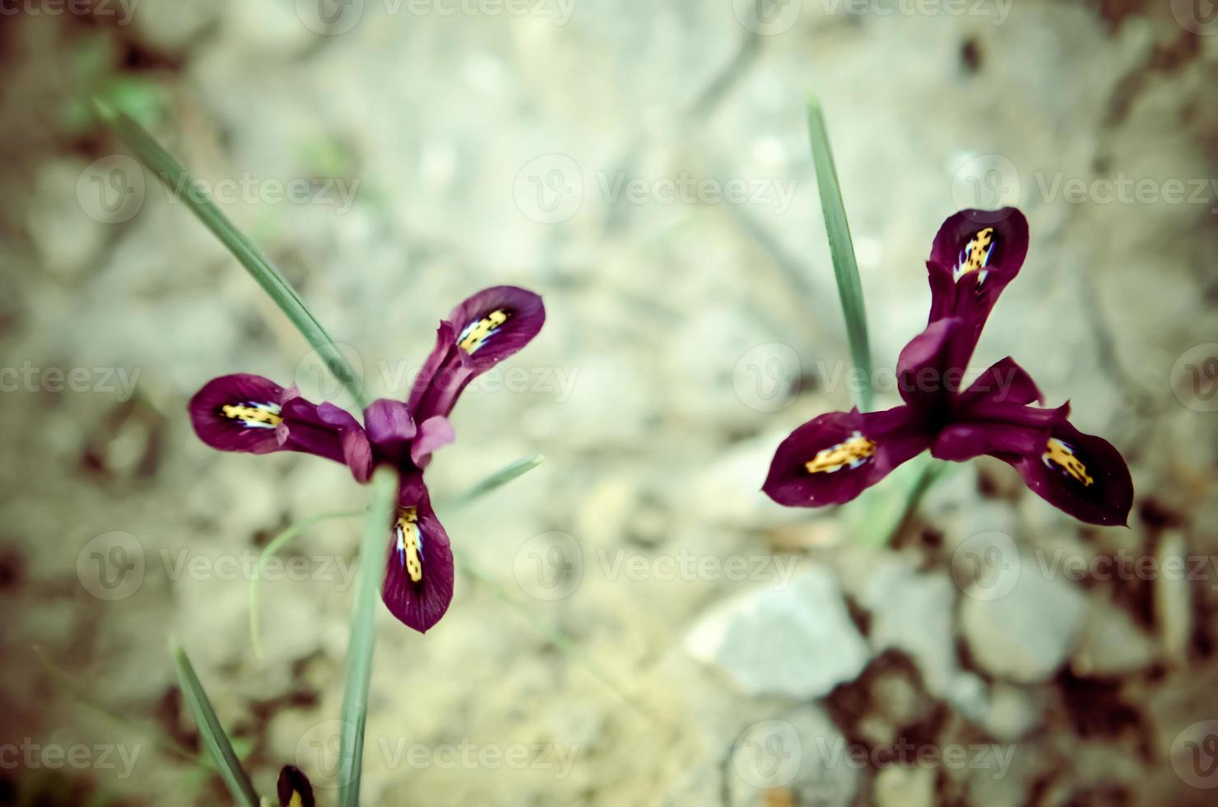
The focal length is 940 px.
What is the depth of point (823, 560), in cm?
22.0
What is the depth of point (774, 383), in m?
0.236
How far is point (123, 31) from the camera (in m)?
0.275
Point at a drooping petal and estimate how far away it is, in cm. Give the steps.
Pixel: (842, 456)
Edge pixels: (761, 487), (921, 423)
Span in the image = sqrt((921 - 761)^2 + (487 - 423)^2) = 172 px
Physical span ≈ 3.0 cm
Distance from the camera = focal length * physical span / span in the image = 940 * 3.0 / 172 = 16.4 cm
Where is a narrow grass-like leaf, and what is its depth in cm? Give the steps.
Pixel: (842, 249)
Edge pixels: (810, 95), (868, 410)
Span in the image = sqrt((868 - 810)^2 + (410 - 95)^2) = 320 px
Physical span ≈ 5.5 cm
Distance from the camera = focal length * physical span / span in the image = 940 * 5.5 / 320 = 16.2 cm
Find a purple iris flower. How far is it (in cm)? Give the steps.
Pixel: (953, 408)
Edge pixels: (763, 485), (1025, 372)
Span in the image = sqrt((1025 - 763)^2 + (485 - 372)^2) = 285 px
Physical span ≈ 5.0 cm
Distance from the camera = focal length * physical span / span in the image = 940 * 5.0 / 285 = 16.5 cm
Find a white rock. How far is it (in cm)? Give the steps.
Pixel: (783, 637)
Edge pixels: (685, 642), (859, 636)
Span in the image = sqrt((859 - 685)^2 + (642 - 636)^2) = 174 px
Physical span ≈ 3.7 cm
Distance from the camera = focal length * physical span / span in the image = 940 * 3.7 / 174 = 20.0 cm
